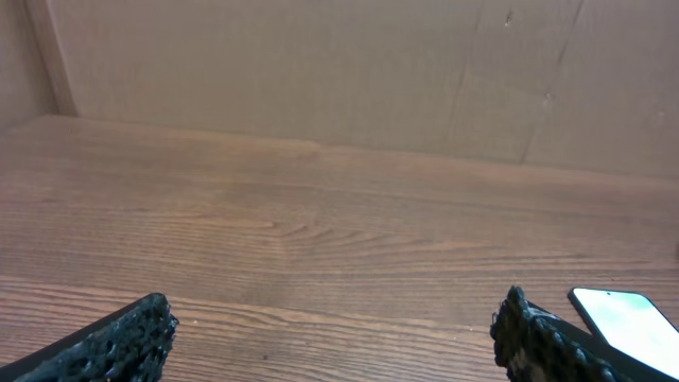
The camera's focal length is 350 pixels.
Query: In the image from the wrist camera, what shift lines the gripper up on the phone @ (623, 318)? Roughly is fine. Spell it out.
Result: Right: ten inches; down: seven inches
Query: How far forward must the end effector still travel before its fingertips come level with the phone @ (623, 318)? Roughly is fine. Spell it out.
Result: Six inches
